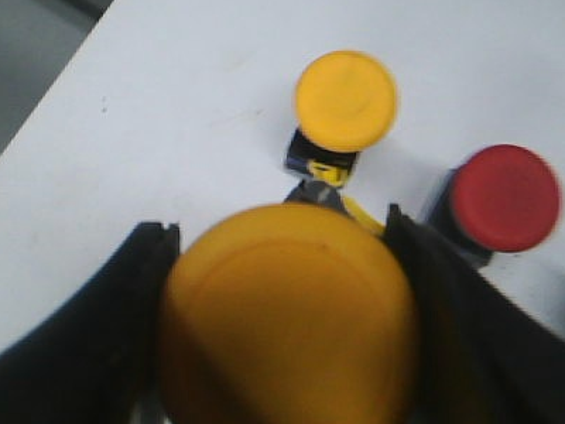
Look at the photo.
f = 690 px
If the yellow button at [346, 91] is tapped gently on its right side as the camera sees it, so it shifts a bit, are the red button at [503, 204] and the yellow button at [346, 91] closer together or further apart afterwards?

further apart

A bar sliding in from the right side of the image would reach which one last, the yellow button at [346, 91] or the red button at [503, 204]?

the yellow button

